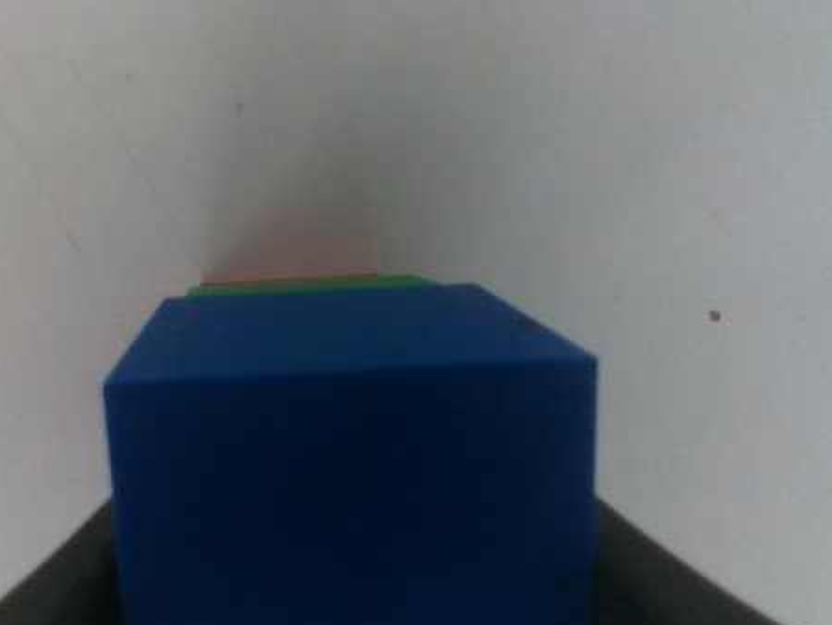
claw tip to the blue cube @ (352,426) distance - 4.0 centimeters.
